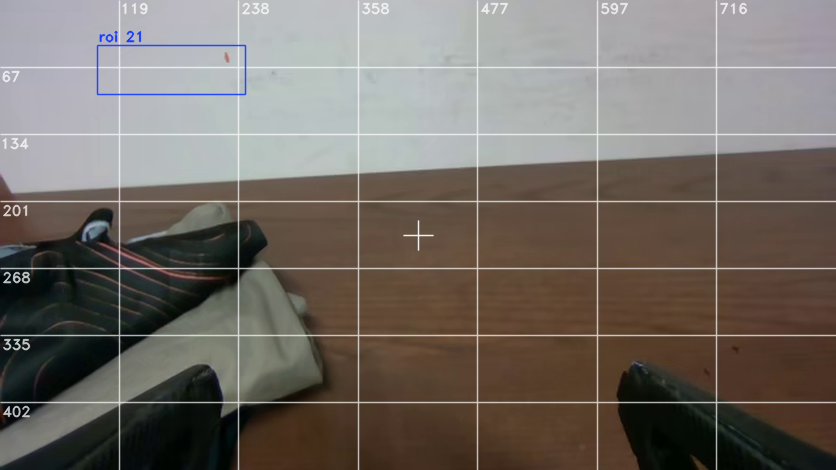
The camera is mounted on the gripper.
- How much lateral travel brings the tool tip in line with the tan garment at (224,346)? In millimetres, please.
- 114 millimeters left.
